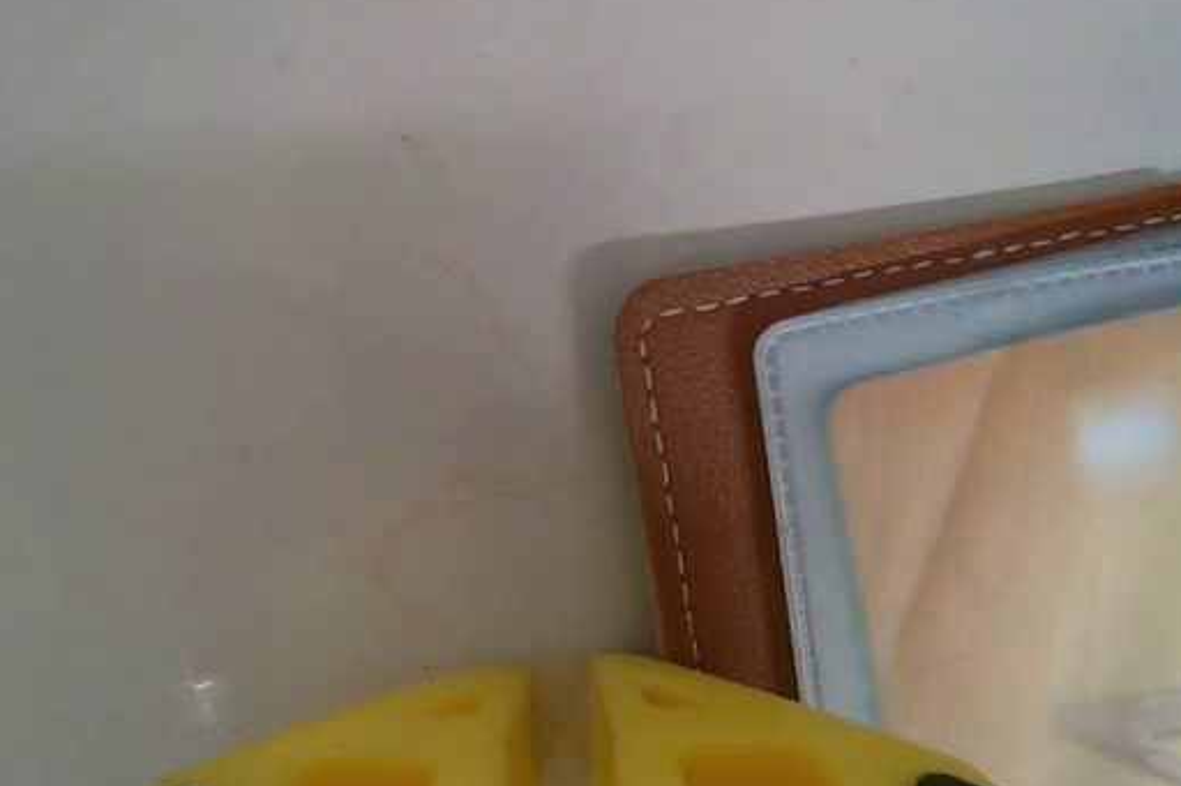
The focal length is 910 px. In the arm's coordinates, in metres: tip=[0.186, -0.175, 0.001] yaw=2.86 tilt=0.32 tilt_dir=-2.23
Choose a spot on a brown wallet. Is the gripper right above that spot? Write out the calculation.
Brown wallet: at (690, 328)
Going straight down, the gripper lands at: (565, 688)
Gap right in the picture ≈ 0.009 m
Gap up in the picture ≈ 0.039 m
Picture right, in the arm's axes = (cos(yaw), sin(yaw)) = (cos(2.86), sin(2.86)) = (-0.961, 0.278)
Picture up, in the arm's axes = (-sin(yaw), cos(yaw)) = (-0.278, -0.961)
Move = gap right * picture right + gap up * picture up = 0.009 * (-0.961, 0.278) + 0.039 * (-0.278, -0.961) = (-0.019, -0.035) m
Target = tip + move = (0.186, -0.175) + (-0.019, -0.035) = (0.167, -0.210) m
Distance to move = sqrt((-0.019)^2 + (-0.035)^2) = 0.040 m
Lined up (within 0.02 m)? 0.040 >= 0.02, so no
